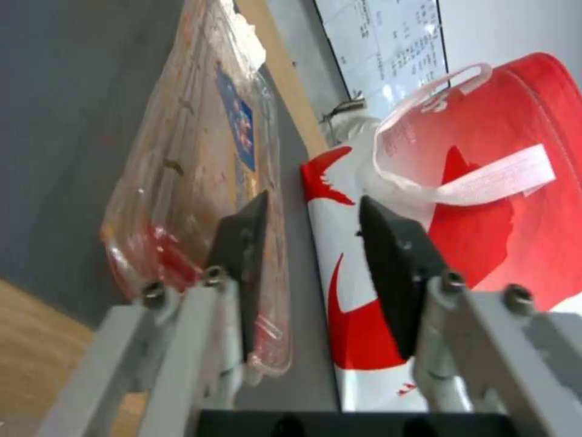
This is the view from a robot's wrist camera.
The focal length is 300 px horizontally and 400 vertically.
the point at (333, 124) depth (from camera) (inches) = 95.6
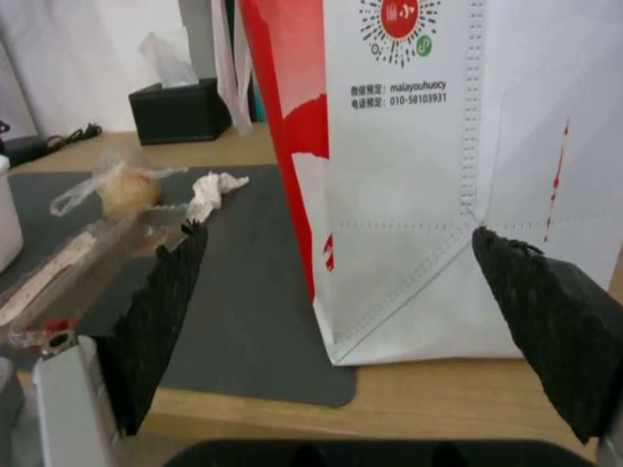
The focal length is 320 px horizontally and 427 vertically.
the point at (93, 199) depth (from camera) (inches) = 20.8
